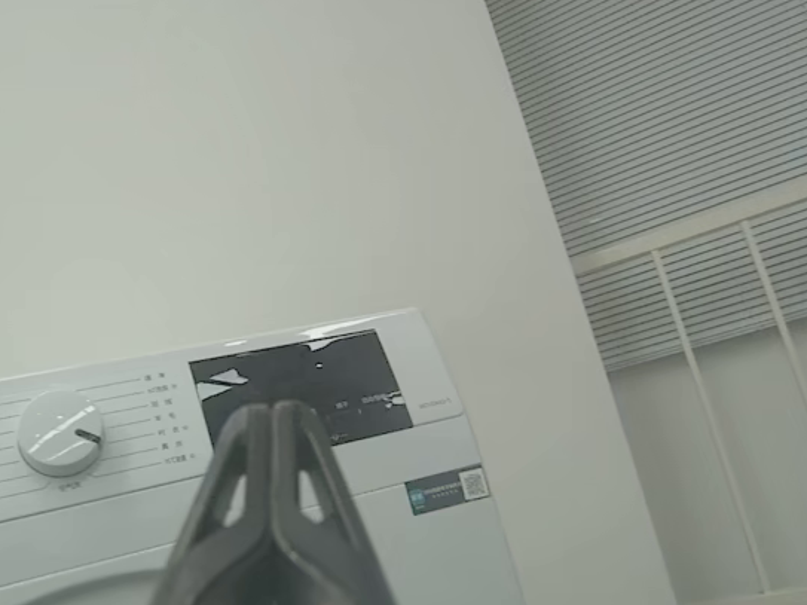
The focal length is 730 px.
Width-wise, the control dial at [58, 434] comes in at 2.2 in.
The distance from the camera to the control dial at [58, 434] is 18.9 in.
